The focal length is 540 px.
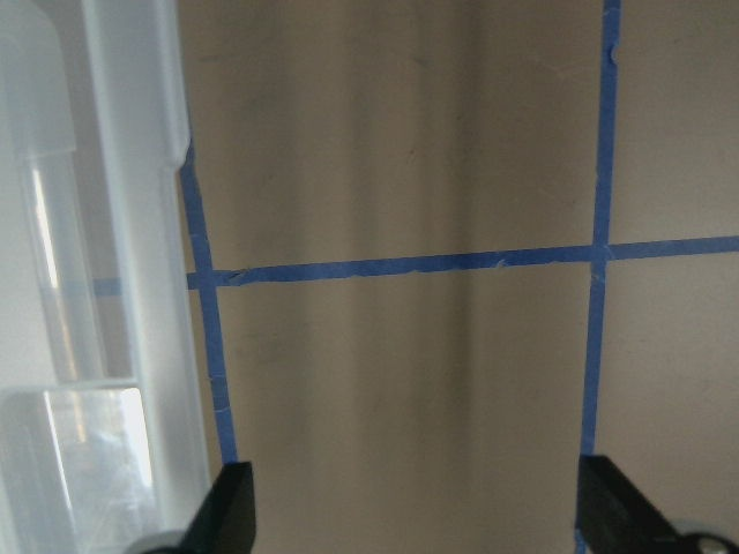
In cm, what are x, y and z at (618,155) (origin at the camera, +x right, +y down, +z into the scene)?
(14.4, -7.2, 31.5)

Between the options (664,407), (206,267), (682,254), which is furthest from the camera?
(664,407)

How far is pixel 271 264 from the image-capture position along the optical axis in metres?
0.314

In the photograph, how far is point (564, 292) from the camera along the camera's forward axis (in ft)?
1.099

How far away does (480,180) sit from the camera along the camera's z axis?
31.2 cm

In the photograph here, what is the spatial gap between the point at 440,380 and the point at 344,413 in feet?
0.213

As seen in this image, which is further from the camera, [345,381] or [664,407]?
[664,407]

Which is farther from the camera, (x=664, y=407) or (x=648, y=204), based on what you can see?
(x=664, y=407)

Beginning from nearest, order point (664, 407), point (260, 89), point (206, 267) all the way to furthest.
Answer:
point (260, 89) → point (206, 267) → point (664, 407)

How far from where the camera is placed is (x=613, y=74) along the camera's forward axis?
302 mm

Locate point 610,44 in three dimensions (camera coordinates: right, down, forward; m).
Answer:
(0.132, -0.129, 0.298)

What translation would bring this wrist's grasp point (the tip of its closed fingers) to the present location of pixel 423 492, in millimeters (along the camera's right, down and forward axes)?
(23, 89, 205)

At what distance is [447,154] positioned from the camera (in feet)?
1.004

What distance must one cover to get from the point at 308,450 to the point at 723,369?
11.11 inches

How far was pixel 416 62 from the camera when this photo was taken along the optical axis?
11.48 inches

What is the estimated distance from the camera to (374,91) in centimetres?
29.3

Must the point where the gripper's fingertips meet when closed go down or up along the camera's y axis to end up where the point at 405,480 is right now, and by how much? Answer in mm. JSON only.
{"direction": "down", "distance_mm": 79}

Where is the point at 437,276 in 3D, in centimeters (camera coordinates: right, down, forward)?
(3.9, 0.0, 32.5)

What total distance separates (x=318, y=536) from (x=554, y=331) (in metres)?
0.211

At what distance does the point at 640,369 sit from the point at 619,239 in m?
0.092

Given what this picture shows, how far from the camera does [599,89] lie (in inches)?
11.95

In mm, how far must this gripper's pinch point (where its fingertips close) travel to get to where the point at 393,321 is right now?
173

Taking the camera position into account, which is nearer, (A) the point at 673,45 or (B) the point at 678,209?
(A) the point at 673,45

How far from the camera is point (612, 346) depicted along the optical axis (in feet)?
1.142

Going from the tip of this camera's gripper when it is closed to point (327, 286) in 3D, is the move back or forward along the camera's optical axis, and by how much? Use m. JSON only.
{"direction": "forward", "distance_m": 0.161}

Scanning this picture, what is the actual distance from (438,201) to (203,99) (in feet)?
0.461

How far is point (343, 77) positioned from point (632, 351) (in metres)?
0.249
